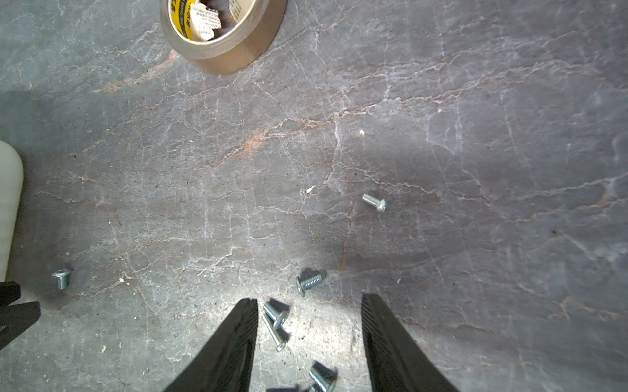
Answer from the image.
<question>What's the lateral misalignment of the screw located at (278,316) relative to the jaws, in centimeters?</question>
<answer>Left by 2.0 cm</answer>
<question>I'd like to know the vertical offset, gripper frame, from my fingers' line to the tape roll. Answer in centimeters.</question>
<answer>Up by 9.8 cm</answer>
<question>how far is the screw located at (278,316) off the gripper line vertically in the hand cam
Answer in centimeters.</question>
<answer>Down by 4.1 cm</answer>
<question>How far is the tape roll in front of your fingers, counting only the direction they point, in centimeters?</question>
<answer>11.7 cm</answer>
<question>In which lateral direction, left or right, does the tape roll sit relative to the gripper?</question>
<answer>Left</answer>
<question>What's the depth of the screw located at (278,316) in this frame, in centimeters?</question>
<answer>13.8 cm</answer>
